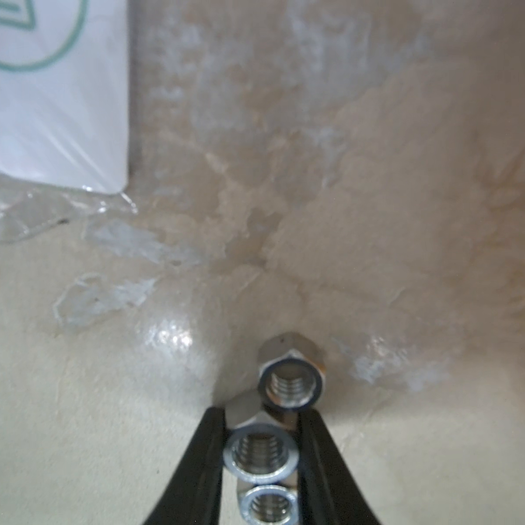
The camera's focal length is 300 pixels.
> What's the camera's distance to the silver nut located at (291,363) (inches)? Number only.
3.3
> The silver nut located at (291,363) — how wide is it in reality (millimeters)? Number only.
19
